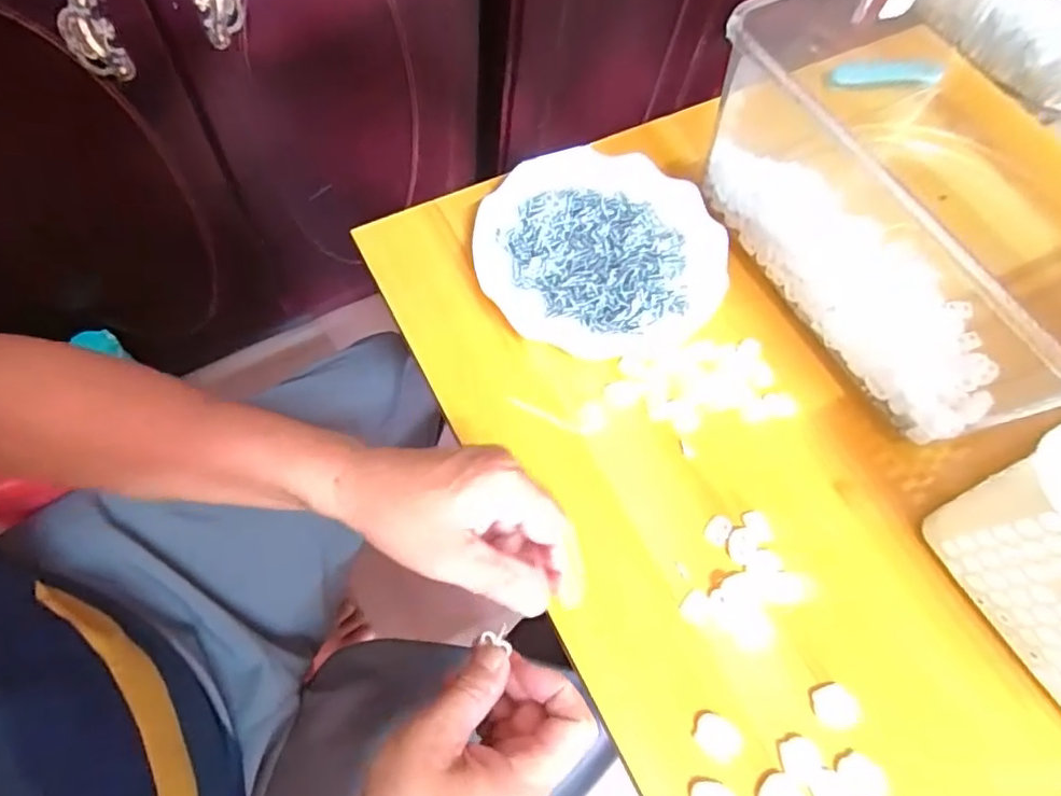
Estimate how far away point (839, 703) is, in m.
0.353
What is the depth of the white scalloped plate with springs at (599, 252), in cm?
46.5
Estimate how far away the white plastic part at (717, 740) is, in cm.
34.8
